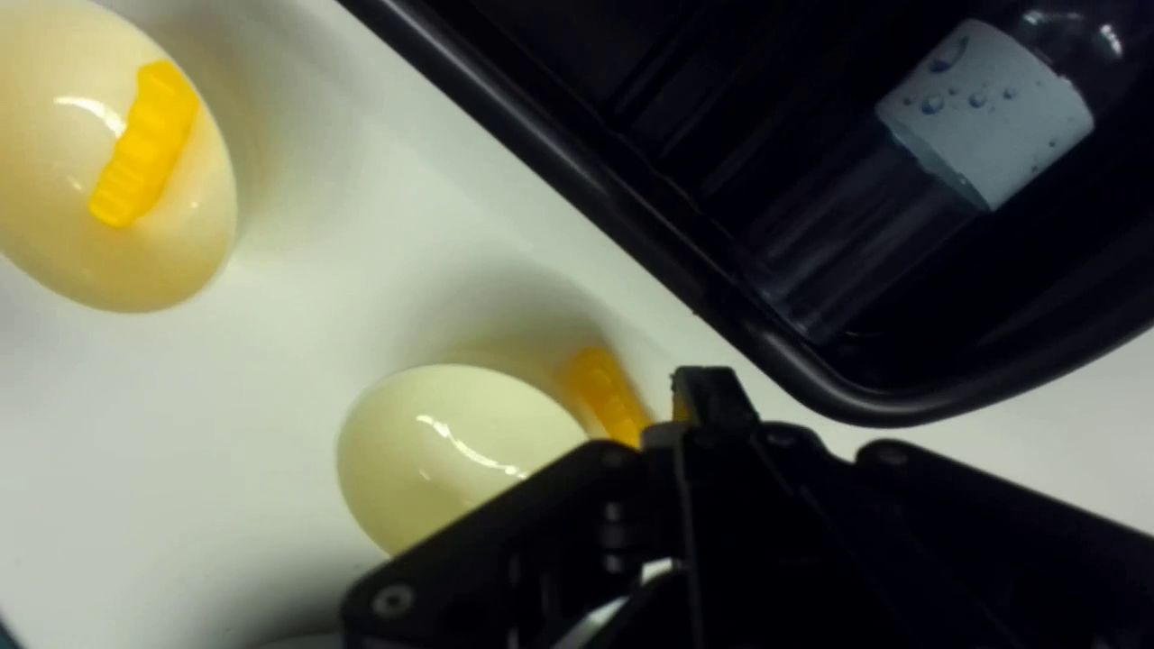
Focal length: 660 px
The cream bowl and the black container differ in depth, and the closer of them is the black container.
The physical width of the pale blue label comes out to 3.4 cm.
The camera is separated from the yellow ridged stick by 20.8 cm.
The pale blue label is at a depth of 13.2 cm.
